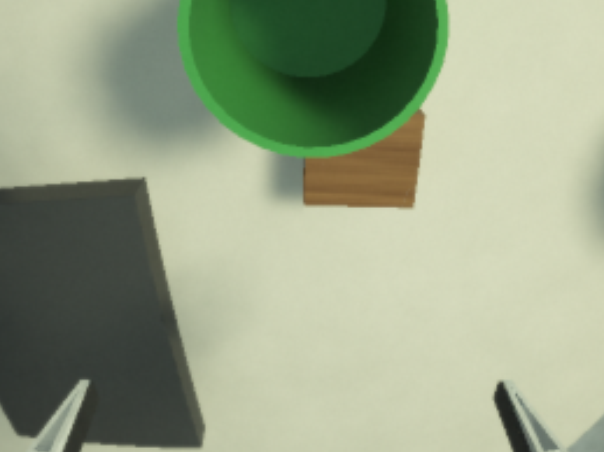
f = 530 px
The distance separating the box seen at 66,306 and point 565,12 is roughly 284 mm.
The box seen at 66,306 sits 256 mm from the camera.
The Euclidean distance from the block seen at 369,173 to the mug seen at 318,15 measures 69 mm.
